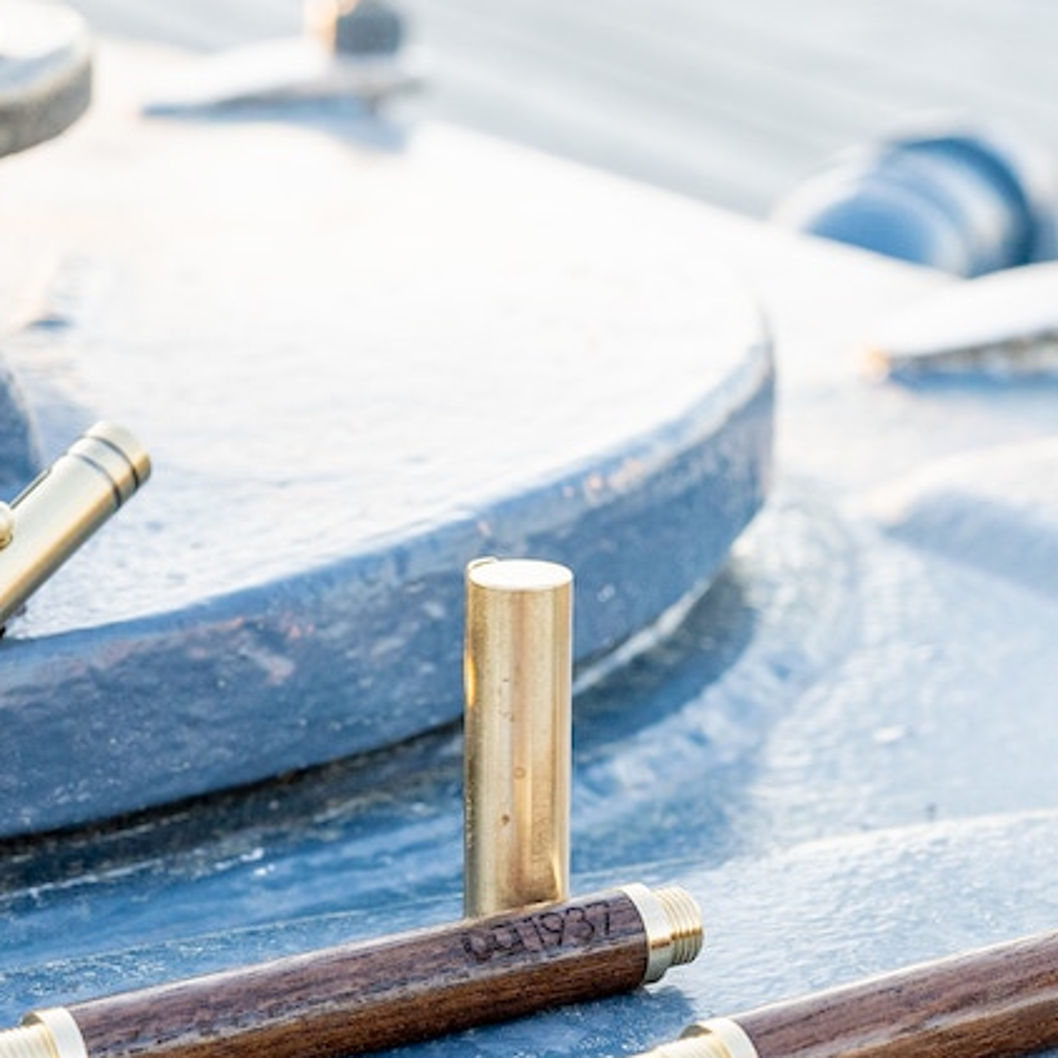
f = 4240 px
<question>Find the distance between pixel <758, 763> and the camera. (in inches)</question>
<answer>Maybe 27.4 inches.</answer>
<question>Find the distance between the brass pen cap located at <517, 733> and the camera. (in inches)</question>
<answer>Maybe 21.9 inches.</answer>
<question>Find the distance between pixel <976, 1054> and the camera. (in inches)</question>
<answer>Maybe 21.3 inches.</answer>
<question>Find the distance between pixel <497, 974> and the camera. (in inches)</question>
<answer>Maybe 21.6 inches.</answer>
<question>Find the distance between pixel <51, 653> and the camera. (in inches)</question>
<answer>Maybe 24.0 inches.</answer>
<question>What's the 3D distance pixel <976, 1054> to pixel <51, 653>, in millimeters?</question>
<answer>About 150 millimeters apart.</answer>
